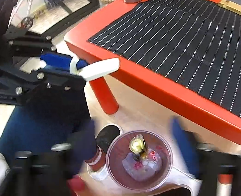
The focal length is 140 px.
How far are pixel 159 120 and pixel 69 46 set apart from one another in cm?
52.1

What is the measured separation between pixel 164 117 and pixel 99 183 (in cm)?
45.2

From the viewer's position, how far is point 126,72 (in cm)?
25.0

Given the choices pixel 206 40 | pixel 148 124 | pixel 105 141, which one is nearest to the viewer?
pixel 206 40

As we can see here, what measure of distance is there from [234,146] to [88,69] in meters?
0.73

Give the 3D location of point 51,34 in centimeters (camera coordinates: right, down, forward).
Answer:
(-76.3, -66.6, 129.9)

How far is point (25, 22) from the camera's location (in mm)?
1162

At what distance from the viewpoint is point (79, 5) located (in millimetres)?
1744

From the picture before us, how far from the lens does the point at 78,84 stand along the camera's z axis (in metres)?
0.15

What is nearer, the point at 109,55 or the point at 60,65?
the point at 60,65

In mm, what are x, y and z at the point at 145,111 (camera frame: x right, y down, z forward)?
(124, 71, 712)

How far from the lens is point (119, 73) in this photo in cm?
26.9

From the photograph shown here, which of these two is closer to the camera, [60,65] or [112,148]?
[60,65]

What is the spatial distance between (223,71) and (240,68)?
45mm

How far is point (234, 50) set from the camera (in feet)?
0.72

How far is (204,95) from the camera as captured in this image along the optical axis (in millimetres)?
189

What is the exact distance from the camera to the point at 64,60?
0.15m
